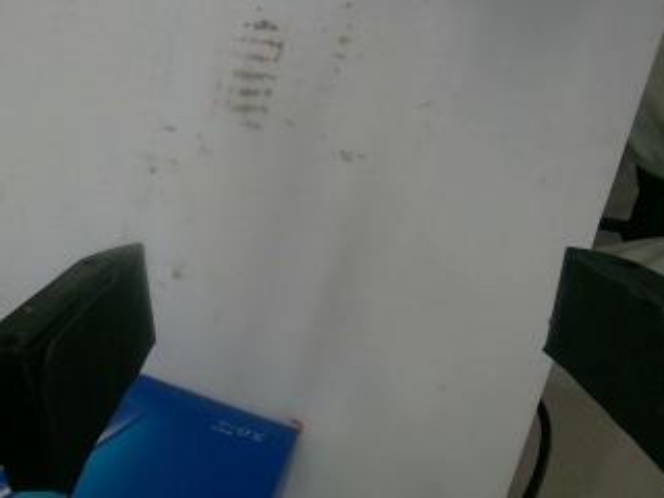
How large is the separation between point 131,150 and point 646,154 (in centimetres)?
47.8

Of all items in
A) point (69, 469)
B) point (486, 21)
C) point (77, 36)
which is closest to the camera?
point (69, 469)

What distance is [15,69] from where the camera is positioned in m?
0.32

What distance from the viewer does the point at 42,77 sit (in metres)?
0.32

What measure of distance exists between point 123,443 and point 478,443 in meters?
0.22

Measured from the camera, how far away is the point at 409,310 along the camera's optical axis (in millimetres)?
300

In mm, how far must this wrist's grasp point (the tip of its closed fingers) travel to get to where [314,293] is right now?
193

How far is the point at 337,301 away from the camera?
304mm

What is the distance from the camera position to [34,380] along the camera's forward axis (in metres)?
0.06

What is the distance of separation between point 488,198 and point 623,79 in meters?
0.10

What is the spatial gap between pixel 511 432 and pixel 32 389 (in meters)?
0.30

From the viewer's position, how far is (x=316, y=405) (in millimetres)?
310

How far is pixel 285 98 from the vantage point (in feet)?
0.98

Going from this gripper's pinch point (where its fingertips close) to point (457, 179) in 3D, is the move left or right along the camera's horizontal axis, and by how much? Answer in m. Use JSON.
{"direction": "right", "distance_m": 0.077}

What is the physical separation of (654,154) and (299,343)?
400mm

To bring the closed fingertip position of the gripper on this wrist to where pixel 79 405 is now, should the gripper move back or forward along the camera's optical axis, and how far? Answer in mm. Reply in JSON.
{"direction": "back", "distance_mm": 45}

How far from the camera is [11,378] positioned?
0.06 m

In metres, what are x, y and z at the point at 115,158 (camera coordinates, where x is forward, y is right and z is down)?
(0.315, -0.157, -0.065)

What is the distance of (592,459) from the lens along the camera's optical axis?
0.92 metres

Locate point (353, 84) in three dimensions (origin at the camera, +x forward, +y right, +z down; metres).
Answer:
(0.295, 0.014, -0.108)

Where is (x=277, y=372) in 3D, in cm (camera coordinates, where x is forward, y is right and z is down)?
(31.1, -3.9, 8.6)

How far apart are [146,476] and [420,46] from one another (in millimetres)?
300

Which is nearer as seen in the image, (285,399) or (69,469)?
(69,469)

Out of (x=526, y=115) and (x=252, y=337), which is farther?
(x=252, y=337)

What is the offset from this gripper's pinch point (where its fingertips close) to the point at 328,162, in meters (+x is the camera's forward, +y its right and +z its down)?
(0.186, -0.005, -0.065)

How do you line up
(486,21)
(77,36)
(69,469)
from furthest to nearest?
1. (77,36)
2. (486,21)
3. (69,469)

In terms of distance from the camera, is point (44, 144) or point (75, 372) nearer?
point (75, 372)
